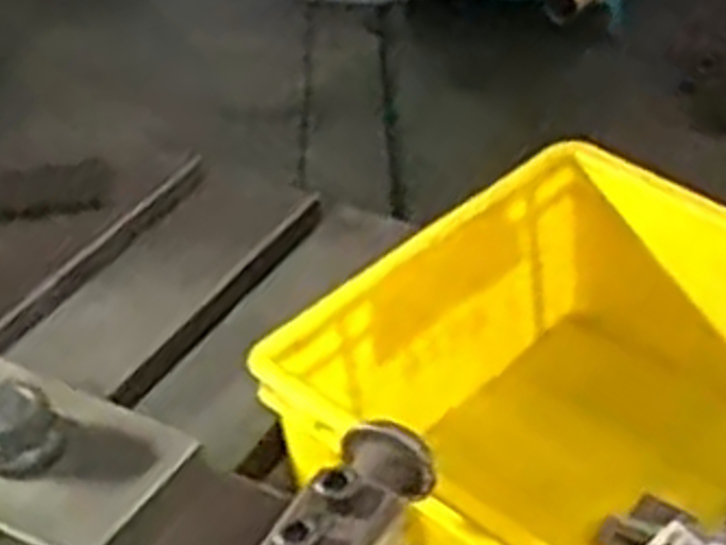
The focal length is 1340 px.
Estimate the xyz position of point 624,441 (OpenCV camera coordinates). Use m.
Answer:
(0.159, 0.102, 0.800)

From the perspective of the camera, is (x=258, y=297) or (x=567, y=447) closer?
(x=567, y=447)

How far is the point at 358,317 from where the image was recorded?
737 millimetres

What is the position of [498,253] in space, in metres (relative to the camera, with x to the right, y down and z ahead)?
(0.081, -0.011, 0.793)

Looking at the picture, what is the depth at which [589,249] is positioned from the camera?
86.9 cm

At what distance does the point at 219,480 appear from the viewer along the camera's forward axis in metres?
0.618

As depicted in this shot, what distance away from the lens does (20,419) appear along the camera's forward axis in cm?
60.3

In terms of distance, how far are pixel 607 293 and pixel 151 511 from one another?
1.301ft

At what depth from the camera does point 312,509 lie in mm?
551

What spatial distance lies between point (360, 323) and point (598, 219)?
0.654 feet

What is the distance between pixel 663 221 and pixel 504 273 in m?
0.100

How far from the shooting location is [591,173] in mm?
816

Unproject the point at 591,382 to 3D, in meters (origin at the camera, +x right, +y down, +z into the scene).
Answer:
(0.146, 0.070, 0.845)

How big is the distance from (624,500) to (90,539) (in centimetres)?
32.2

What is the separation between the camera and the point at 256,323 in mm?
994

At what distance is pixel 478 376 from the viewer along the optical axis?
84.3 cm

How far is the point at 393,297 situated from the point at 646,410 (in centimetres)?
18.9

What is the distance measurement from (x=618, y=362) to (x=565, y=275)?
71mm

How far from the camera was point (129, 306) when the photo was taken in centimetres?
101.4

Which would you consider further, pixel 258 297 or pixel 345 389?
pixel 258 297
